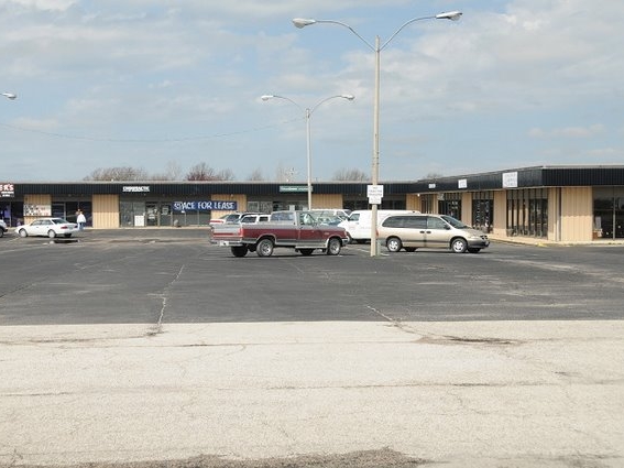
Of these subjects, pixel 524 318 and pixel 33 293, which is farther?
pixel 33 293

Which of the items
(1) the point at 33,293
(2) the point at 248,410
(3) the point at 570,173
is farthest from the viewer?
(3) the point at 570,173

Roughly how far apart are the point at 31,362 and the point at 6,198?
228ft

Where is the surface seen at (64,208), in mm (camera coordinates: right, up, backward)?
(-25565, 2612, -73936)

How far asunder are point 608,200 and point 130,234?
37623 millimetres

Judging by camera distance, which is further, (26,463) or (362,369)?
(362,369)

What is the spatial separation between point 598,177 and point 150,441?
138 feet

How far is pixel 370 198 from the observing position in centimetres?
3146

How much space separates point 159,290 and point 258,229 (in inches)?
488

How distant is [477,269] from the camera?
23.9 meters

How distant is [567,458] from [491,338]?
513 cm

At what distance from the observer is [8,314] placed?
13.6 metres

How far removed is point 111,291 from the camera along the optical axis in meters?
17.5

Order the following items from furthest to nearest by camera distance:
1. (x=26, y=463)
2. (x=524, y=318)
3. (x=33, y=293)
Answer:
1. (x=33, y=293)
2. (x=524, y=318)
3. (x=26, y=463)

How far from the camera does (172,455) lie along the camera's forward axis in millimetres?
5743

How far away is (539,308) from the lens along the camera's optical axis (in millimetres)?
14147

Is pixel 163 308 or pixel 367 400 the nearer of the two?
pixel 367 400

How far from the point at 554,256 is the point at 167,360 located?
1006 inches

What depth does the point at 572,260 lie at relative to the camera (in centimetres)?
2842

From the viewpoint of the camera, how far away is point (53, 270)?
24195mm

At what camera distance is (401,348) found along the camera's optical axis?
1004cm

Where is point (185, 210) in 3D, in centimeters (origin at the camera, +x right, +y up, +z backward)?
(-1321, 241, -7487)

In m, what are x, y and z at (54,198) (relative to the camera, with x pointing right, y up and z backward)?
(-26.50, 3.62, -73.68)
